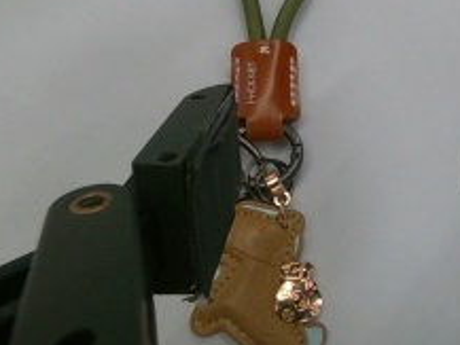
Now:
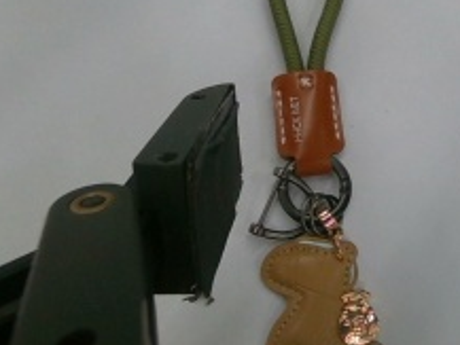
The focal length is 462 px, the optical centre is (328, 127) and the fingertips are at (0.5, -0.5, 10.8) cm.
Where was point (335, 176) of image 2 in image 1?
[288, 143]
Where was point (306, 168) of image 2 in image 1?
[257, 131]
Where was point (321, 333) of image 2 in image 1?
[254, 305]
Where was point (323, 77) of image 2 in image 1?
[282, 46]
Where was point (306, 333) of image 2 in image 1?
[238, 304]
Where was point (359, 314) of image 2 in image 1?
[299, 287]
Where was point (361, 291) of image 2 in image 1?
[306, 263]
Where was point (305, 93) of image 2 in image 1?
[263, 60]
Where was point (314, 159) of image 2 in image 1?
[267, 123]
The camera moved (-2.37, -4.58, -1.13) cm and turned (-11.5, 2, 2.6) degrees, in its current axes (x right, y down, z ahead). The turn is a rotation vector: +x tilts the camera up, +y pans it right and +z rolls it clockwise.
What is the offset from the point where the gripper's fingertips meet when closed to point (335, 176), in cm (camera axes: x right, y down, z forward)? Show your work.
In image 1: (288, 143)
Lens distortion: small
With the camera's turn undone = (288, 143) rotated by (11.5, -2, -2.6) degrees = (270, 52)
Parallax in y = 52 − 176 = -124 px
Pixels from centre = 52 − 127 = -75 px
Depth = (focal length × move down − pixels from centre × move ahead) ÷ parallax = (462 × (-4.58) − (-75) × (-1.13)) ÷ (-124) = (-2115.96 − 84.75) ÷ (-124) = -2200.71 ÷ (-124) = 17.7 cm
Right of the camera = (x − centre x) × depth ÷ focal length = (335 − 328) × 17.7 ÷ 462 = 0.3 cm
Down from the camera = (y − centre y) × depth ÷ focal length = (176 − 127) × 17.7 ÷ 462 = 1.9 cm
Offset = (right, down, depth) − fingertips = (0.3, 1.9, 17.7) − (0.5, -0.5, 10.8) = (-0.2, 2.4, 6.9) cm
Between the fingers? no
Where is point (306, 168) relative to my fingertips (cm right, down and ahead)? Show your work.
In image 1: (257, 131)
Lens distortion: small
With the camera's turn undone = (257, 131) rotated by (11.5, -2, -2.6) degrees = (237, 41)
Parallax in y = 41 − 168 = -127 px
Pixels from centre = 41 − 127 = -86 px
Depth = (focal length × move down − pixels from centre × move ahead) ÷ parallax = (462 × (-4.58) − (-86) × (-1.13)) ÷ (-127) = (-2115.96 − 97.18) ÷ (-127) = -2213.14 ÷ (-127) = 17.4 cm
Right of the camera = (x − centre x) × depth ÷ focal length = (306 − 328) × 17.4 ÷ 462 = -0.8 cm
Down from the camera = (y − centre y) × depth ÷ focal length = (168 − 127) × 17.4 ÷ 462 = 1.5 cm
Offset = (right, down, depth) − fingertips = (-0.8, 1.5, 17.4) − (0.5, -0.5, 10.8) = (-1.3, 2.0, 6.6) cm
Between the fingers? no
